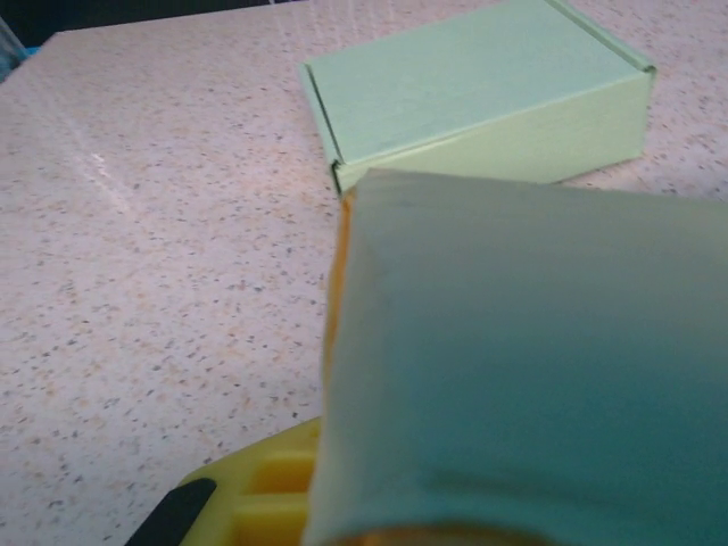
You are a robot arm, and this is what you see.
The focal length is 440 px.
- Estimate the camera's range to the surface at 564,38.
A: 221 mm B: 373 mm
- A
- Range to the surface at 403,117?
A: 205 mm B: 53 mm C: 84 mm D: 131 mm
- A
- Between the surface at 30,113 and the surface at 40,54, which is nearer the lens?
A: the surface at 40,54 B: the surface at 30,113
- B
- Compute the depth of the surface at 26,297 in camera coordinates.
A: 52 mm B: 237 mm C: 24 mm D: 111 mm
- B
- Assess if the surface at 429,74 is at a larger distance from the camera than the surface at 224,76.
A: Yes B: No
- B
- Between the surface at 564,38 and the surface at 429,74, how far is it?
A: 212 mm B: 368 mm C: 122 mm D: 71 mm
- D
